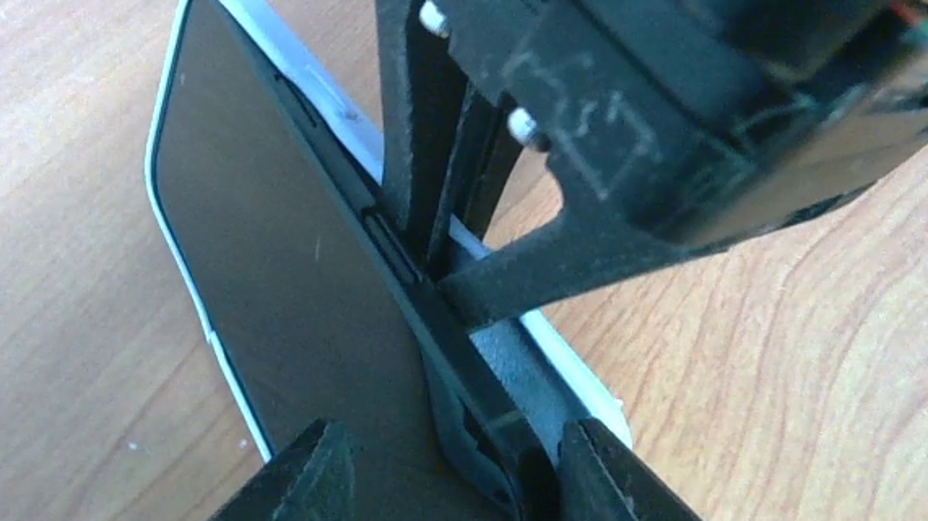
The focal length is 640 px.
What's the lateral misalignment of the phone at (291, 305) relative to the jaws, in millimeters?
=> Left by 34 mm
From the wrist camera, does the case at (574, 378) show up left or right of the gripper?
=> Right
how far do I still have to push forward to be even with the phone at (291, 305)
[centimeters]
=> Approximately 4 cm
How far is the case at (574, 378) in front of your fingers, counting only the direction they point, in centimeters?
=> Approximately 1 cm
